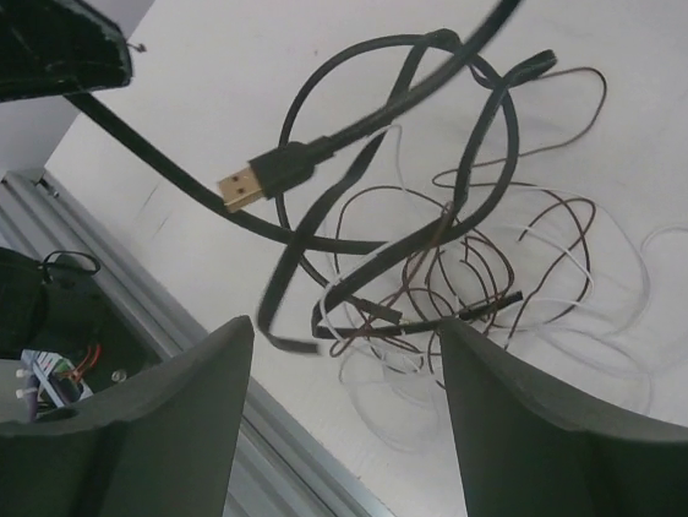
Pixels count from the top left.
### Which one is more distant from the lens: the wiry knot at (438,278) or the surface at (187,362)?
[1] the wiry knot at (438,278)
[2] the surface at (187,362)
1

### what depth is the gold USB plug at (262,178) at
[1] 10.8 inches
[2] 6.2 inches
2

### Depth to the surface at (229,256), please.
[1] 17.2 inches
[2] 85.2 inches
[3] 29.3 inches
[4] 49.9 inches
1

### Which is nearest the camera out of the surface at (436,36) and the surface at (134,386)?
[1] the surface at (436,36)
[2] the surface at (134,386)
2

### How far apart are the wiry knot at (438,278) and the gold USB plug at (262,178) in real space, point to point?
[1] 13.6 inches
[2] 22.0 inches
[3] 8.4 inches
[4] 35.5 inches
3

